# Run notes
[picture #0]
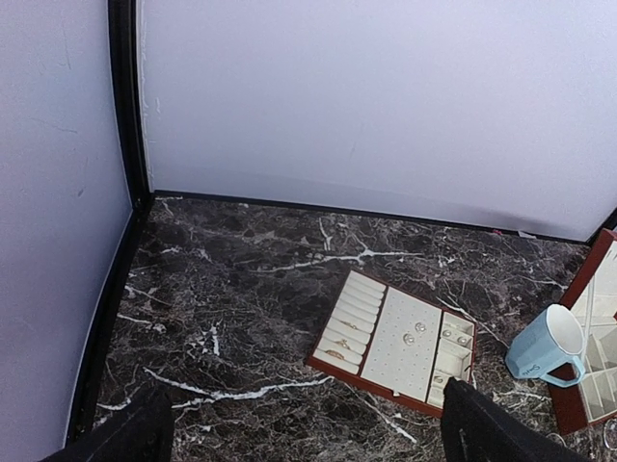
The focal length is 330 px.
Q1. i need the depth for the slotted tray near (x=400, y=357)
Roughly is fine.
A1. approx. 38 centimeters

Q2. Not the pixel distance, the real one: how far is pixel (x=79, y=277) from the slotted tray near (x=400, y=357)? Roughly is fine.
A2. approx. 42 centimeters

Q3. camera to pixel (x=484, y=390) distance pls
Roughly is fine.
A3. approx. 38 centimeters

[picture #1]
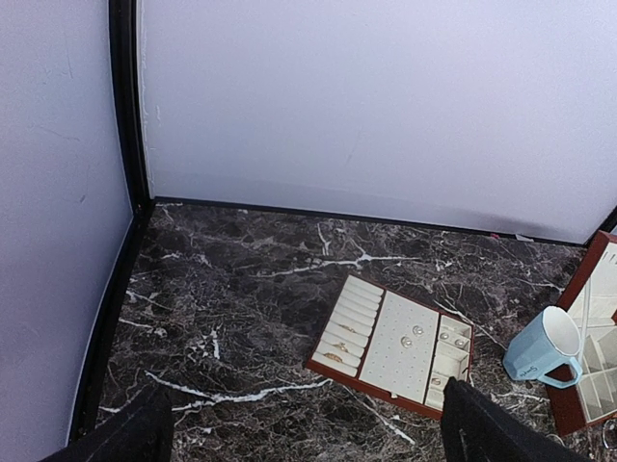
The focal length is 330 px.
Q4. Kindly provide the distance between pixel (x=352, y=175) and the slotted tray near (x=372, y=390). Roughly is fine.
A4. approx. 35 centimeters

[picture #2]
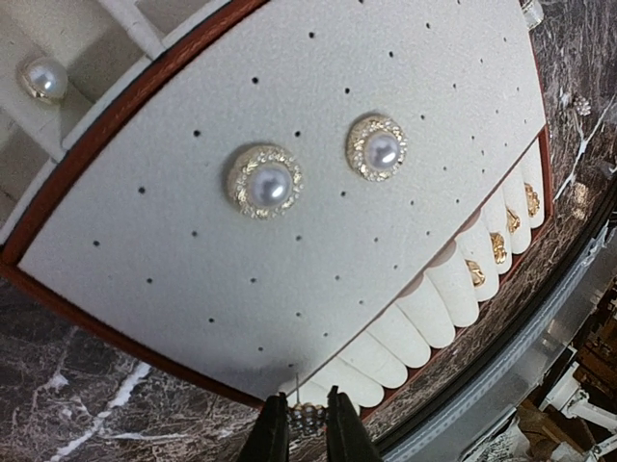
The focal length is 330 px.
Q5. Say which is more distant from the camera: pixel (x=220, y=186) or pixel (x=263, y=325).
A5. pixel (x=263, y=325)

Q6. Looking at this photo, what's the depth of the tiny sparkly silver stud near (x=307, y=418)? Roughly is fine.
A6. approx. 8 centimeters

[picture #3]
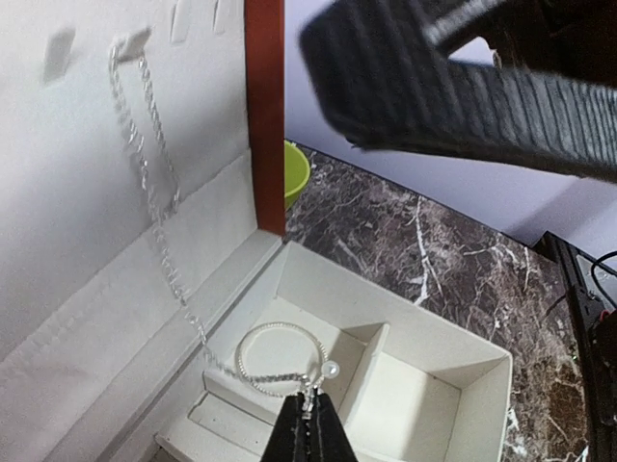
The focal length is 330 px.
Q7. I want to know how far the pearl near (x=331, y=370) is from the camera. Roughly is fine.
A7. approx. 19 centimeters

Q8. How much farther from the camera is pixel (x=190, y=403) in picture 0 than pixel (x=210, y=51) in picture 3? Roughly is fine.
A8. 19 centimeters

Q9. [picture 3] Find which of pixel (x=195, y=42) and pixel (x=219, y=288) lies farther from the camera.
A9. pixel (x=219, y=288)

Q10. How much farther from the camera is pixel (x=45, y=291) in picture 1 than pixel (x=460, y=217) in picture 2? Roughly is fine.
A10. 18 centimeters

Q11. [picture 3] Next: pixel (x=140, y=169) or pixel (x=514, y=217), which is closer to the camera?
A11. pixel (x=140, y=169)

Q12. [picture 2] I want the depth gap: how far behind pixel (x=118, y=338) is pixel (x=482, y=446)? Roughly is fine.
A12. approx. 63 centimeters

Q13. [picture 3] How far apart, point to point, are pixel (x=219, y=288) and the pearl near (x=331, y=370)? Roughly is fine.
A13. approx. 9 centimeters

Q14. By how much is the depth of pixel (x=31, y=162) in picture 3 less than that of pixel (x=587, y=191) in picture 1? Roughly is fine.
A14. 53 centimeters

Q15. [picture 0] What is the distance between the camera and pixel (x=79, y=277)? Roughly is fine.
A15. approx. 36 centimeters

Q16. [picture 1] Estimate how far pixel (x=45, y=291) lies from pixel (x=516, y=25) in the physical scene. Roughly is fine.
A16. approx. 72 centimeters

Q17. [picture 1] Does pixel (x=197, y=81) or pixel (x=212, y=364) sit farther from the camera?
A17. pixel (x=197, y=81)

